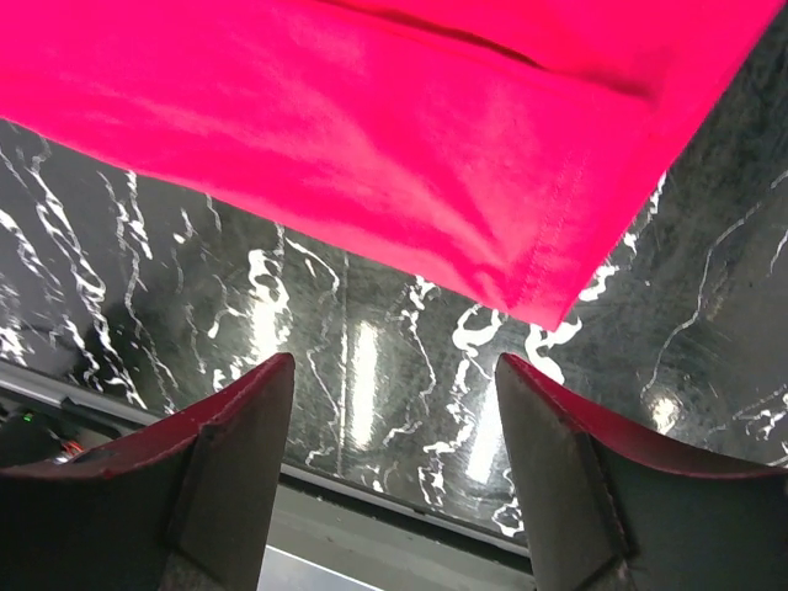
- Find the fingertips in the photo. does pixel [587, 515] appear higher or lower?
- In the photo, pixel [587, 515] appears lower than the fingertips.
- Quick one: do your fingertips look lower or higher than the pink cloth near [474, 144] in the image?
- The fingertips are lower in the image.
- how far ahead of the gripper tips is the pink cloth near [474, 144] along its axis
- 104 mm from the fingertips.
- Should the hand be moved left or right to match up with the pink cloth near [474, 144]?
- I'd say right.
